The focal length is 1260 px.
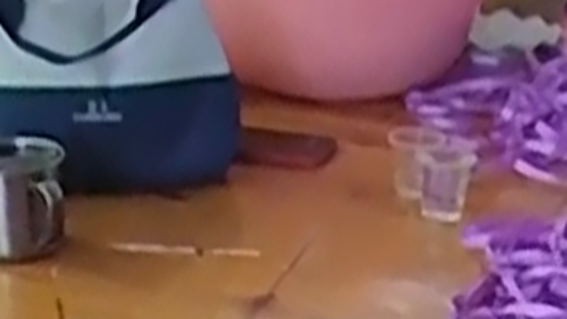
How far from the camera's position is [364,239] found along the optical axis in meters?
1.188

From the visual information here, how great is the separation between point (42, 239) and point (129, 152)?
0.581 ft

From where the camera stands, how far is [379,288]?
93.3 cm

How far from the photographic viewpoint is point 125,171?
1.120 m

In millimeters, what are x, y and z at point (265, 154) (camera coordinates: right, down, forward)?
(-17, -5, 1216)

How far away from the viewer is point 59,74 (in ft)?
3.575

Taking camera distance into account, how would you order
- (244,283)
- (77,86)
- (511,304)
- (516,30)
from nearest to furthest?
(511,304), (244,283), (77,86), (516,30)

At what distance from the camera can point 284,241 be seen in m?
1.202

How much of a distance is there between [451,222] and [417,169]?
0.191 feet

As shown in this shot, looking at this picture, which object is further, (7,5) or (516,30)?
(516,30)

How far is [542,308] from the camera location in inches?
34.14

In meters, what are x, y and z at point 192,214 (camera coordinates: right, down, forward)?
(-0.083, 0.050, 1.147)

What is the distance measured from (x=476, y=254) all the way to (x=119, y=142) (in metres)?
0.335

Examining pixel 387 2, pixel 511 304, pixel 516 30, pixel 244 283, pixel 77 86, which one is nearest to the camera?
pixel 511 304

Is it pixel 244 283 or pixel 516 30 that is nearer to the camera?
pixel 244 283

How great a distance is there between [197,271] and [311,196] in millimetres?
247

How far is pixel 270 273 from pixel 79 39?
0.898 ft

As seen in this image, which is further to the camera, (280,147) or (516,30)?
(516,30)

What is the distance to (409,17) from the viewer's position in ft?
4.683

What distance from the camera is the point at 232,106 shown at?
115.0 cm

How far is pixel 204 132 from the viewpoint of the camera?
1.143m

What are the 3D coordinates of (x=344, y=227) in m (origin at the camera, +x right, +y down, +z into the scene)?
(0.058, 0.065, 1.198)

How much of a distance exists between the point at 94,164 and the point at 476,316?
0.399 meters
